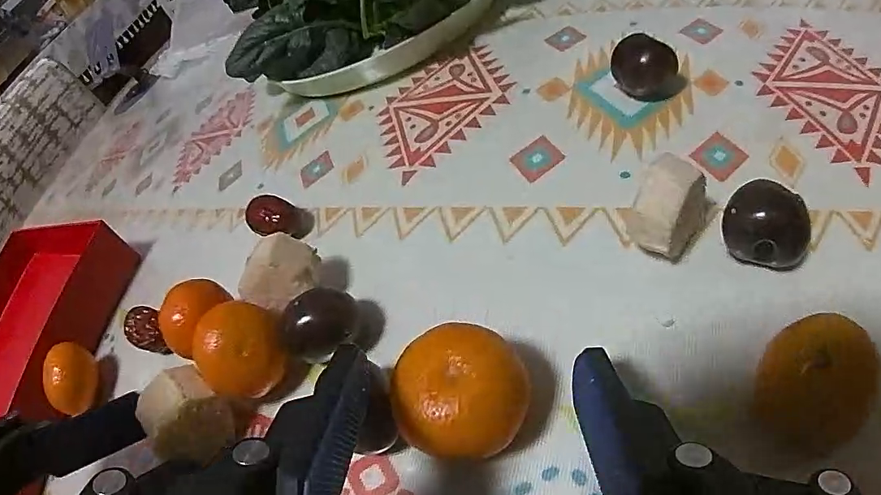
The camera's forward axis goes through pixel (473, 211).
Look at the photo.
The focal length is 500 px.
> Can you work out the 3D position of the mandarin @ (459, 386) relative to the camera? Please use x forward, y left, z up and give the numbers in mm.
(111, 2, -37)
